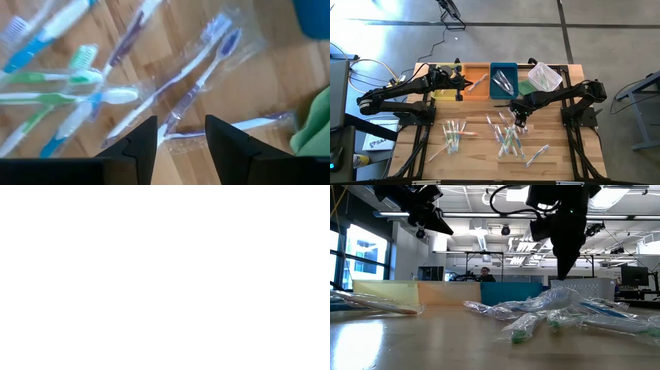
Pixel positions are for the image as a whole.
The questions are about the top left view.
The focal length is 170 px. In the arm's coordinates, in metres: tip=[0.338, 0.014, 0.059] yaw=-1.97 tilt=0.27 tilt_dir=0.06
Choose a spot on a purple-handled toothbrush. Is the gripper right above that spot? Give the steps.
Purple-handled toothbrush: pixel (191, 96)
Spot straight below the gripper: (186, 104)
Error right in the image ≈ 0.006 m
Error up in the image ≈ 0.007 m
Image right, in the arm's axes = (cos(yaw), sin(yaw)) = (cos(-1.97), sin(-1.97)) = (-0.389, -0.921)
Image up, in the arm's axes = (-sin(yaw), cos(yaw)) = (0.921, -0.389)
Move = error right × image right + error up × image up = 0.006 × (-0.389, -0.921) + 0.007 × (0.921, -0.389) = (0.004, -0.008) m
Goal = tip + move = (0.338, 0.014) + (0.004, -0.008) = (0.342, 0.006) m
Distance to move = √(0.004² + (-0.008)²) = 0.009 m
Lined up (within 0.02 m)? 0.009 < 0.02, so yes
